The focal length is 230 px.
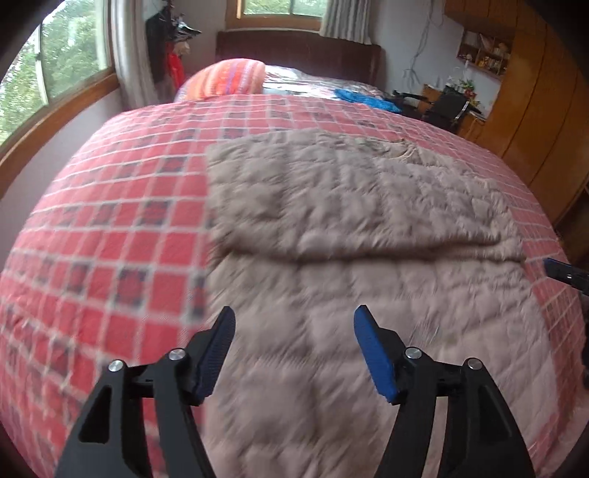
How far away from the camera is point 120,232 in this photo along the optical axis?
222mm

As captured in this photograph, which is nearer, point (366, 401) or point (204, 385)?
point (204, 385)

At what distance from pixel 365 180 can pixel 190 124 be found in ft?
1.254

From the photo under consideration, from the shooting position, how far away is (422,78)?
1857 millimetres

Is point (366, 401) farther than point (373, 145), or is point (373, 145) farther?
point (373, 145)

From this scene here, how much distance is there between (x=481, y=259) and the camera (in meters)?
0.234

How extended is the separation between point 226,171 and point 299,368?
206 millimetres

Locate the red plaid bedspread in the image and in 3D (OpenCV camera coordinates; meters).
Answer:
(110, 239), at (-0.229, -0.014, 0.215)

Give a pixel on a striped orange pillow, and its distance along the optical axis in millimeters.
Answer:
[224, 77], 974 millimeters

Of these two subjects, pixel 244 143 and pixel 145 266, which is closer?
pixel 145 266

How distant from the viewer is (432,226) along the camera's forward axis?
0.218 metres

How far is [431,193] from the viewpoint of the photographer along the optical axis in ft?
0.800

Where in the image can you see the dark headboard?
[294,51]

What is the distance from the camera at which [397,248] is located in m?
0.208

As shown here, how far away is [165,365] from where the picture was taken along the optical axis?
0.211 feet

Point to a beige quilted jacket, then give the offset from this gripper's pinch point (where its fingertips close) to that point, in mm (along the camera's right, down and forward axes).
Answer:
(350, 220), offset (54, -63, 78)

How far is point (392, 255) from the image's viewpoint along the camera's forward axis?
21.3 cm

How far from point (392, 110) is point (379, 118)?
119.7 centimetres

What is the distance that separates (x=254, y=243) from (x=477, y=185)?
0.374 metres

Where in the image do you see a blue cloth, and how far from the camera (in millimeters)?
(364, 97), 1386 millimeters

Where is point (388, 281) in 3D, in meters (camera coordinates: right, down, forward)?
(0.091, 0.030, 0.204)

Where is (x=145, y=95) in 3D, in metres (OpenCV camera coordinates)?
(-1.138, -1.193, 1.149)
